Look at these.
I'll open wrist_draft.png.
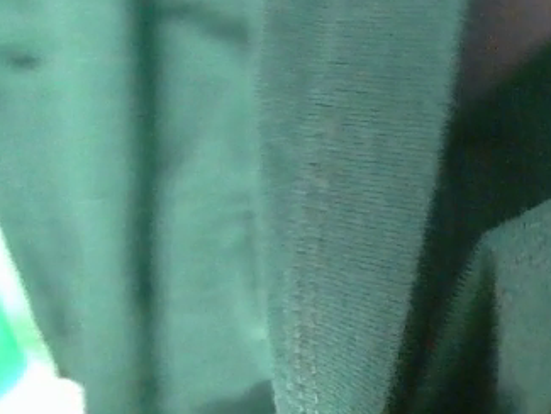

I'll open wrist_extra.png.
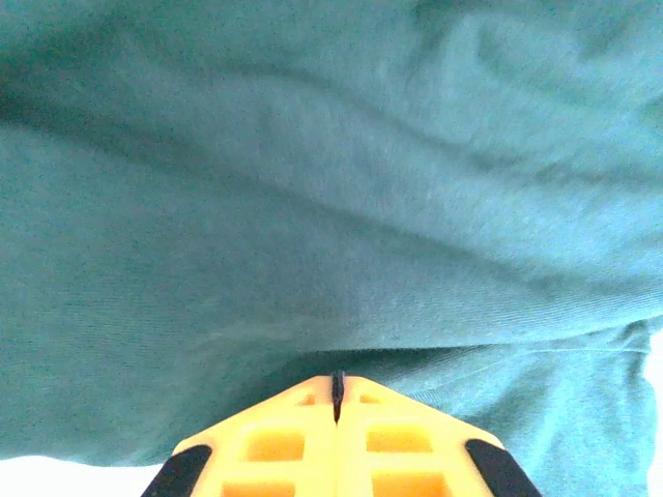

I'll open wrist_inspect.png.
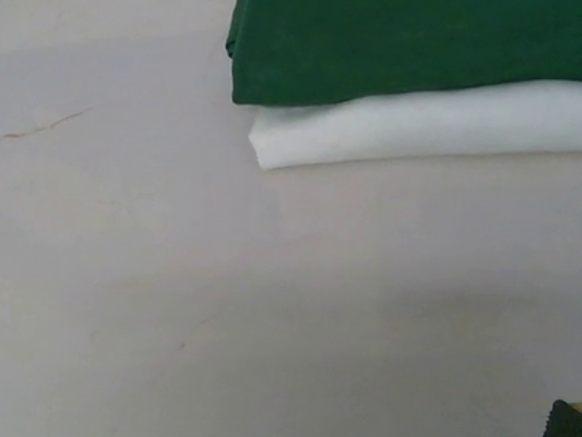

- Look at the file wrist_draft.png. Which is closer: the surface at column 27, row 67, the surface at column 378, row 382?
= surface at column 378, row 382
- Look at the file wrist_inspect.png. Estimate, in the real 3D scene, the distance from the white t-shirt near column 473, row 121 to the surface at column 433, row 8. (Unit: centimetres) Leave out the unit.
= 5.5
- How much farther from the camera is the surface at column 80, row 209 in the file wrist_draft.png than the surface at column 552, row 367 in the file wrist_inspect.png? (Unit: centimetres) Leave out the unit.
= 11.0
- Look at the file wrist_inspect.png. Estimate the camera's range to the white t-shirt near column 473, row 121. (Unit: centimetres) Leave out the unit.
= 25.0
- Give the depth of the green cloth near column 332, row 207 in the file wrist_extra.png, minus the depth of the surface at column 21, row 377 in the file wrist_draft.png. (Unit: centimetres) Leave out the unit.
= -45.7
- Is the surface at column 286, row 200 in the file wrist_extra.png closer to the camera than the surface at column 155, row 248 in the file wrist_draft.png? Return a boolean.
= true
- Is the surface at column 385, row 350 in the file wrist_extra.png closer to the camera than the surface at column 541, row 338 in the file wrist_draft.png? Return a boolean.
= false
